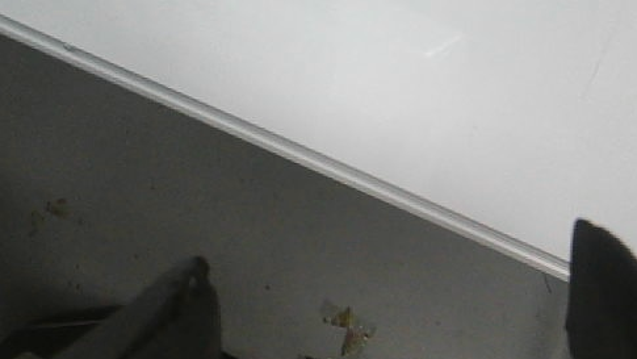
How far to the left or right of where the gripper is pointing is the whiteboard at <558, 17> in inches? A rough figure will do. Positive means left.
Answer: -4
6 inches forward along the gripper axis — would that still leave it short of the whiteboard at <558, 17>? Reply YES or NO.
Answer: YES
